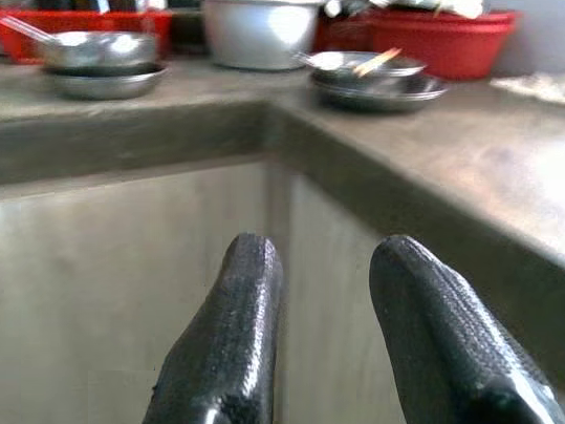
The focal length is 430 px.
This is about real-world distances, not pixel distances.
Distance (point <479, 248>, point <504, 177>) ... 90 mm.
point-to-point distance point <561, 142>–point <241, 280> ... 498 mm.
point <241, 280> depth (from camera) ... 77 mm.
point <561, 142> camera range ... 456 mm.
depth to point <529, 156> ... 411 mm.
camera-nearest of point <504, 177> and point <377, 274> ... Point <377, 274>.
lens-to-point <329, 120> distance ... 494 mm.
point <479, 248> z-depth ... 306 mm.
